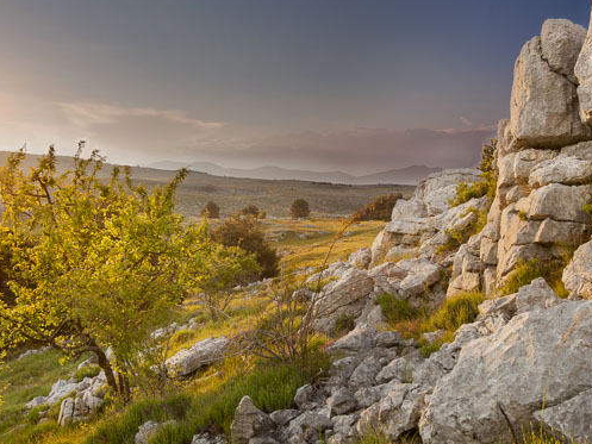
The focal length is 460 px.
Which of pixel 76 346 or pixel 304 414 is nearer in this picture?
pixel 304 414

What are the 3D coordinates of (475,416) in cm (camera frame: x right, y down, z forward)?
(205, 221, 506)

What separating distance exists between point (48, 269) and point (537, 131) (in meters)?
16.1

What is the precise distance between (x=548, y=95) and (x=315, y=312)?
11565mm

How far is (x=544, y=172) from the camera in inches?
562

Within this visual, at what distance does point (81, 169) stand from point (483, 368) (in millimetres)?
13293

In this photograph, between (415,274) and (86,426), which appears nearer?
(86,426)

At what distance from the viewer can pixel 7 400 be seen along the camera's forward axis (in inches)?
820

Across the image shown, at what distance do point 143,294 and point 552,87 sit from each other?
14.8m

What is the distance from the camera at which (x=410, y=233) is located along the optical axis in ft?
86.1

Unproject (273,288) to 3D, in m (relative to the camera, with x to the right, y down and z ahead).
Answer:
(-0.53, 1.71, 11.48)

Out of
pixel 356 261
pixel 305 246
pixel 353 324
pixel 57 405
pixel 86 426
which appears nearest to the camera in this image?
pixel 86 426

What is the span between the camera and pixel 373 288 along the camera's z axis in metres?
16.3

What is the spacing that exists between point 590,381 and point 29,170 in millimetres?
15321

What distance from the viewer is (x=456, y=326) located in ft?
35.9

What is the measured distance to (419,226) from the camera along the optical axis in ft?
84.8

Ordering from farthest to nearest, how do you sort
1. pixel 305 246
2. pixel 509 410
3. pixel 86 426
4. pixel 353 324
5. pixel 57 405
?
pixel 305 246
pixel 57 405
pixel 353 324
pixel 86 426
pixel 509 410

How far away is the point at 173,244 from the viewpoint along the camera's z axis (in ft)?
42.4

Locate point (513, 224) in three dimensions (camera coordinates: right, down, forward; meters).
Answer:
(6.72, 0.12, 13.76)

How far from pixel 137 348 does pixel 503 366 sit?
28.1 ft

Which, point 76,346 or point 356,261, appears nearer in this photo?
point 76,346

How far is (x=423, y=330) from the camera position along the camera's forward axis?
11251mm

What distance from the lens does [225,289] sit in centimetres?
1622
